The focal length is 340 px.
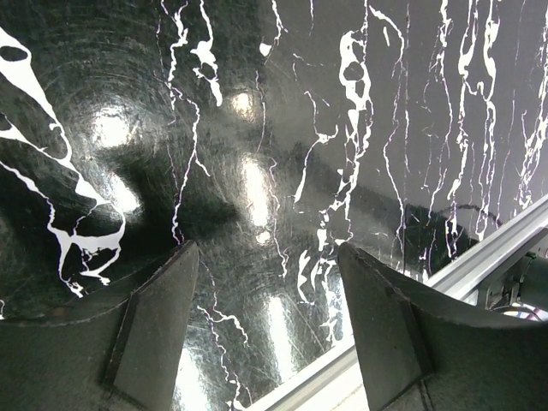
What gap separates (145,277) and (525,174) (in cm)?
44.2

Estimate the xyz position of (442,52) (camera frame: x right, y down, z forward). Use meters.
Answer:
(0.121, -0.113, 0.239)

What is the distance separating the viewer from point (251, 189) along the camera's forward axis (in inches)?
6.61

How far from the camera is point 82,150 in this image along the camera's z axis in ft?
0.40

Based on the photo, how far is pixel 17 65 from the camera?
106 mm

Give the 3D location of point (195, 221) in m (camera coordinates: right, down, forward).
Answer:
(-0.037, 0.006, 0.154)

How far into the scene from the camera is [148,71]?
0.13 metres

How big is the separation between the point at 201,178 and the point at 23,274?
7.6 cm

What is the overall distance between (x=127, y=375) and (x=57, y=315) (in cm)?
2.1

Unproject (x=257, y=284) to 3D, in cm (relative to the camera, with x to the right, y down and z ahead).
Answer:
(-1.0, 4.2, 18.4)

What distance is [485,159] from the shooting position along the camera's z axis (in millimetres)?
317

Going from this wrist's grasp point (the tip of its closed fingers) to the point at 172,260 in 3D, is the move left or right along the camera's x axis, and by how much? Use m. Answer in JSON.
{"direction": "left", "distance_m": 0.034}

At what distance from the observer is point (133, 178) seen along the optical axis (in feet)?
0.44

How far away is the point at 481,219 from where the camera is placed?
13.42 inches

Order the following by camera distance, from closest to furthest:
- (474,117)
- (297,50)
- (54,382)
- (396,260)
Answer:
(54,382) < (297,50) < (396,260) < (474,117)

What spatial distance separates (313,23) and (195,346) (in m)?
0.17

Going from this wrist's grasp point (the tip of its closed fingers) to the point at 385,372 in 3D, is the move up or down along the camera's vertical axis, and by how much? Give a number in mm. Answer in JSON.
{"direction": "down", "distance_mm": 27}

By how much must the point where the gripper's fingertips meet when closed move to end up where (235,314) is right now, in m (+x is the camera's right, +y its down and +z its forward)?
(-0.020, 0.038, 0.030)

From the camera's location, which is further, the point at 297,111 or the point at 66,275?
the point at 297,111

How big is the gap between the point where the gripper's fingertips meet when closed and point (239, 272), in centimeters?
3.4

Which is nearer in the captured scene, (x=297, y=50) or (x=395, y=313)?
(x=395, y=313)

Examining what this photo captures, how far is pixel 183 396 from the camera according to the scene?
6.72 inches

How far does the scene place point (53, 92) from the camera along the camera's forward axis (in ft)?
0.37

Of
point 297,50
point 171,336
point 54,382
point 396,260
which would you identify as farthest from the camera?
point 396,260

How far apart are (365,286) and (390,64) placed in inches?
6.20

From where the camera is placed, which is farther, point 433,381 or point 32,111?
point 32,111

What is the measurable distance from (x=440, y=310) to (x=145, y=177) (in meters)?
0.12
